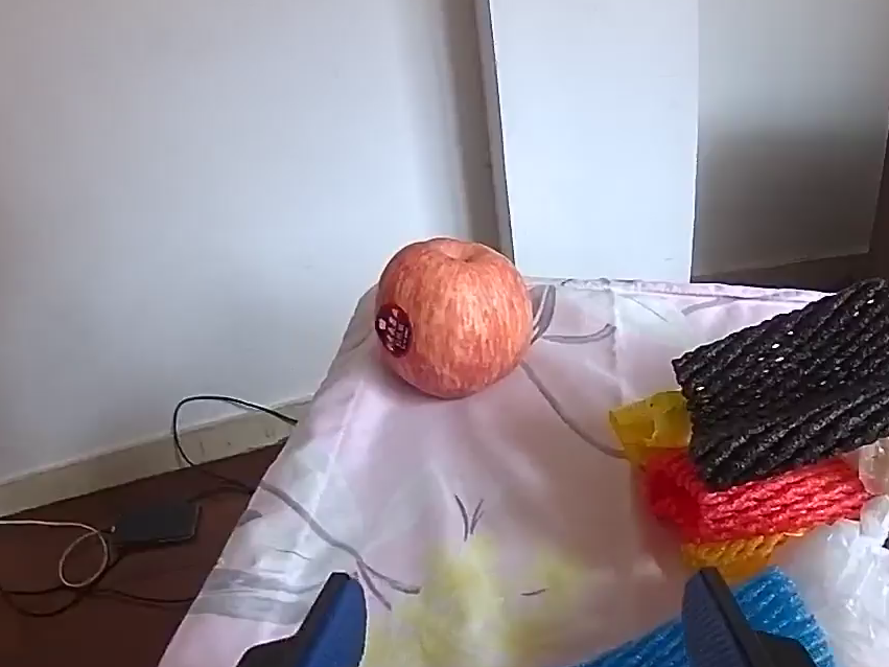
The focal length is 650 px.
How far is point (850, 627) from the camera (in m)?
0.17
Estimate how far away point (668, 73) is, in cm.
73.6
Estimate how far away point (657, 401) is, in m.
0.26
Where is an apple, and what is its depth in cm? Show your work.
Position in the image: (455, 318)
Opposite edges: (373, 318), (535, 318)
Apparent span = 535 − 373 = 162 px
Real span ≈ 8.2 cm
Distance from the camera = focal length × real span ÷ apparent span = 650 × 8.2 ÷ 162 = 32.9 cm
